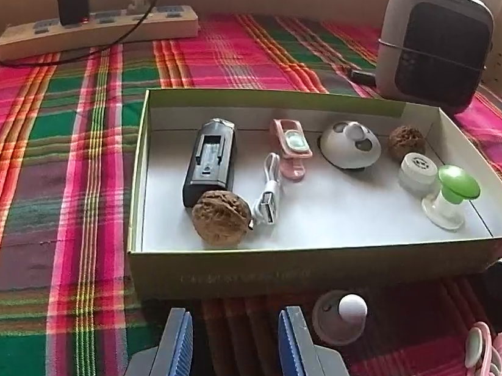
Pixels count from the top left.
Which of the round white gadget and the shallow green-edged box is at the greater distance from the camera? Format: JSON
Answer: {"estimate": "round white gadget"}
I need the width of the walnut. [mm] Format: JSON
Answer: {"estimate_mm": 30}
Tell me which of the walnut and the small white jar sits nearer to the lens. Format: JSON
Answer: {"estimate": "walnut"}
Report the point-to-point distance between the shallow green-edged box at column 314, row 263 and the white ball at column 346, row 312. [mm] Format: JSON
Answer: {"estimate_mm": 28}
